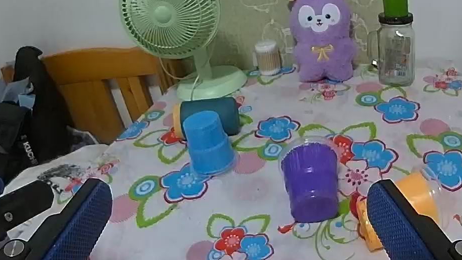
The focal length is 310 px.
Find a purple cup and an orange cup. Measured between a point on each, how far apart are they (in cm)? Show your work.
Purple cup: at (310, 182), depth ≈ 31.5 cm
Orange cup: at (422, 195), depth ≈ 23.9 cm
Gap in the image plane ≈ 9.4 cm
Depth gap = 31.5 − 23.9 = 7.6 cm
Distance = √(gap in the image plane² + depth gap²) = √(9.4² + 7.6²) = 12.1 cm
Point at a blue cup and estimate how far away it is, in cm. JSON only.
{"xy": [210, 145], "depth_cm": 42.5}
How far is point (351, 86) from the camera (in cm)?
61.5
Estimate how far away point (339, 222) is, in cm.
31.5
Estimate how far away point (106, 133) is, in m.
1.076
